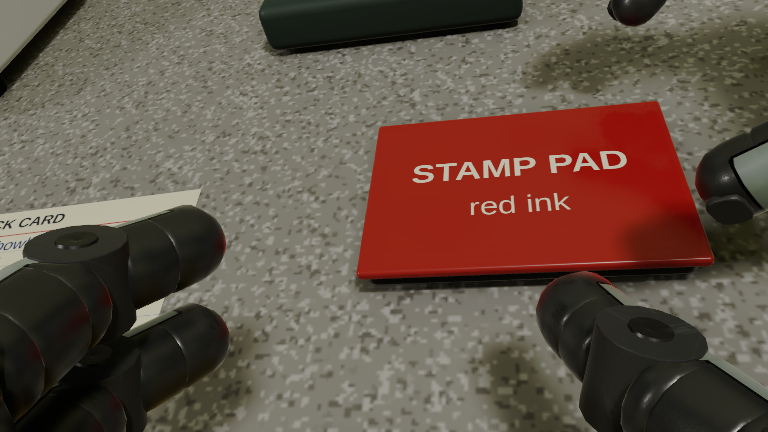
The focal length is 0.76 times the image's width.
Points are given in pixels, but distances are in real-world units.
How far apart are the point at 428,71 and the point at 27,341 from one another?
9.68 inches

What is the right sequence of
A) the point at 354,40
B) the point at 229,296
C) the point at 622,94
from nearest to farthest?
the point at 229,296 → the point at 622,94 → the point at 354,40

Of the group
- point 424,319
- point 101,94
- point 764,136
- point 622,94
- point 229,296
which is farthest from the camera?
point 101,94

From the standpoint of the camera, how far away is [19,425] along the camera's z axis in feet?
0.294

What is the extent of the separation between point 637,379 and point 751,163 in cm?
6.6

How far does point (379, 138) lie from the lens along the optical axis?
0.791 ft

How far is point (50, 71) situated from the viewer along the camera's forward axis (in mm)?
378

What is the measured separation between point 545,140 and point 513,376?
0.299 ft

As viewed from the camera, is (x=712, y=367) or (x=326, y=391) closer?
(x=712, y=367)

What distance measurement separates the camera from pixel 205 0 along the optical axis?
0.406m

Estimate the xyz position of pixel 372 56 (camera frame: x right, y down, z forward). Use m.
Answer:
(-0.006, -0.086, 0.316)

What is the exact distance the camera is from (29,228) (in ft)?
0.890

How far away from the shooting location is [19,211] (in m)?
0.282

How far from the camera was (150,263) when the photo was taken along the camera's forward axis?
0.343 ft

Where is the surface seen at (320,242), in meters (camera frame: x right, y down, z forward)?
(-0.025, 0.010, 0.231)

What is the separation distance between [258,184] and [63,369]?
7.11 inches

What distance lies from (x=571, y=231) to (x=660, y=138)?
0.054m

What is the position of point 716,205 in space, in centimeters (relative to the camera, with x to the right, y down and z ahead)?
(7.7, -0.2, 13.6)

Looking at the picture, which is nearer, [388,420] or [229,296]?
[388,420]

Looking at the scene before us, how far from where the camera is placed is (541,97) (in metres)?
0.265

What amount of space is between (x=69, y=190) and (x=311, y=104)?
12.5 cm

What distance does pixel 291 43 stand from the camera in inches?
12.77

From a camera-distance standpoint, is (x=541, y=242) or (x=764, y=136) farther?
(x=541, y=242)
